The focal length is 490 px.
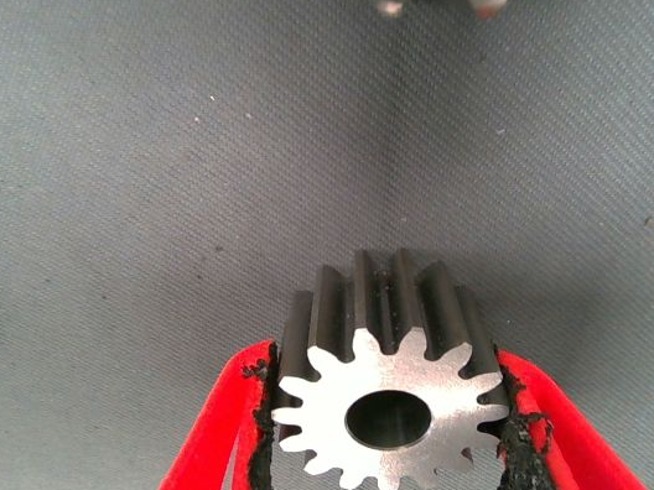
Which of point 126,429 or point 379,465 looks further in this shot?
point 126,429

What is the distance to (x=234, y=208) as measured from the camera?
94mm

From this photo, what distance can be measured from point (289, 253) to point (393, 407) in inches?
1.42

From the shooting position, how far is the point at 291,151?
8.8cm

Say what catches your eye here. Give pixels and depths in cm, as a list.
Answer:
- smaller gear (390, 408): 9.1 cm

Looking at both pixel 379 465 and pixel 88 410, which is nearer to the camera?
pixel 379 465

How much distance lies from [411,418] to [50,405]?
9.5 cm

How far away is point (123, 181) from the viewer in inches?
3.63

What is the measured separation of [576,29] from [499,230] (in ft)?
0.12

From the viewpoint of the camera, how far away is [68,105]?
85 mm

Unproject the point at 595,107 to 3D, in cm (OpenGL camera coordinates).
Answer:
(4.6, 2.4, -8.2)

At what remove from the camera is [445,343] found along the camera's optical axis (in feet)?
0.25

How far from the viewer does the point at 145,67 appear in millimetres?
82

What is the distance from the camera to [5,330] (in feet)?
0.37

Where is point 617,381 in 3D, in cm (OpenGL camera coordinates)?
(6.9, -3.3, -11.3)

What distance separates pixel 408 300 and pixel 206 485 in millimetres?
42

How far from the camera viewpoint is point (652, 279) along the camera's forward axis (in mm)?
98
